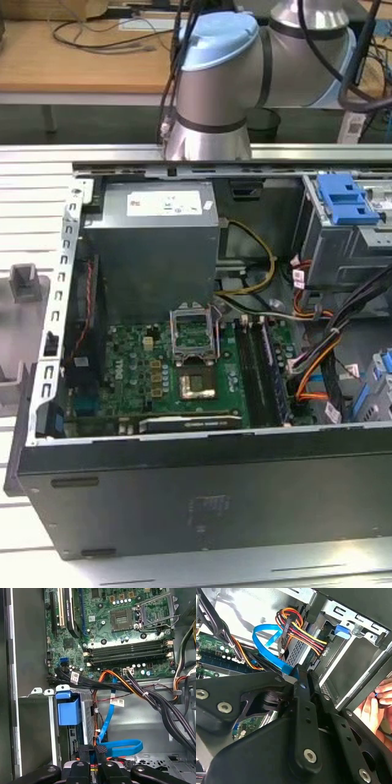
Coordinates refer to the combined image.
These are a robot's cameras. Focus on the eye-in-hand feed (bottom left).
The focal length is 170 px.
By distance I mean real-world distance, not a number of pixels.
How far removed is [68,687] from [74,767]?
0.357 ft

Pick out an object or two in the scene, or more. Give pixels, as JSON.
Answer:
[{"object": "looped blue data cable", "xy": [119, 747]}]

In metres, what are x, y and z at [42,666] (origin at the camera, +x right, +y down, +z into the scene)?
(-0.107, -0.038, 0.327)

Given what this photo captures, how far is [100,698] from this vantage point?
33.7 cm

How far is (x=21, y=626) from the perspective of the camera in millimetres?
249

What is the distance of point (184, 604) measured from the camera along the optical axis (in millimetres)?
283

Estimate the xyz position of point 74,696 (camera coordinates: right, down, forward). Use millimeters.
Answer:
(-29, 13, 217)

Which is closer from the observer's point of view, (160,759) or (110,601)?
(160,759)

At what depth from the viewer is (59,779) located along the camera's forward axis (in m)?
0.103

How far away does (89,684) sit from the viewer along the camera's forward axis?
0.923 feet

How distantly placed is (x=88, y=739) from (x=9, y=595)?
0.212 m

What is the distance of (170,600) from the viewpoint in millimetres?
312

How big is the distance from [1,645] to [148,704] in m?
0.273

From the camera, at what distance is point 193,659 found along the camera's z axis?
1.093 ft

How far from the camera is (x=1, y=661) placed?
0.660 feet

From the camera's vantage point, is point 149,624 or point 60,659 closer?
point 149,624

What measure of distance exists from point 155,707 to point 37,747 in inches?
7.83

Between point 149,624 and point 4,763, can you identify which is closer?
point 4,763
